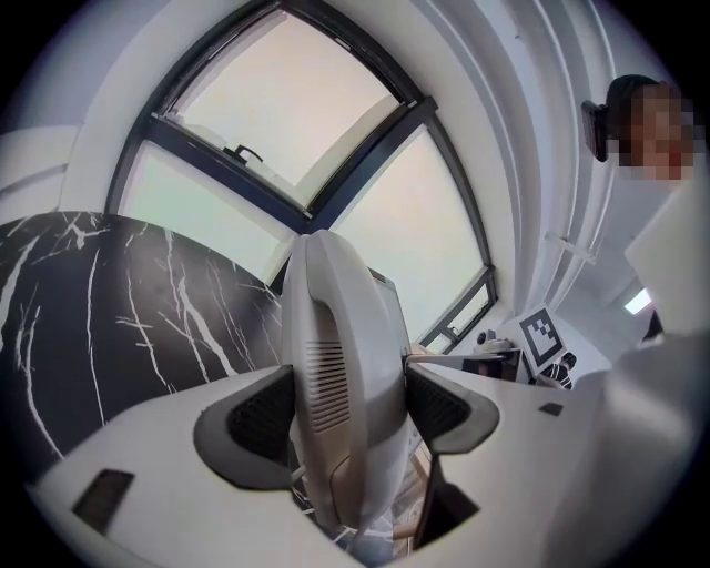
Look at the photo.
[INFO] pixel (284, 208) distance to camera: 0.6 m
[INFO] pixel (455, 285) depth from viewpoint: 1.5 m
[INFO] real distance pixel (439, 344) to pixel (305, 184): 2.3 m
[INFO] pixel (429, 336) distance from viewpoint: 1.7 m
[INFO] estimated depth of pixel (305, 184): 0.7 m
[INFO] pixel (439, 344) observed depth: 2.1 m
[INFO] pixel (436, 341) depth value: 2.0 m
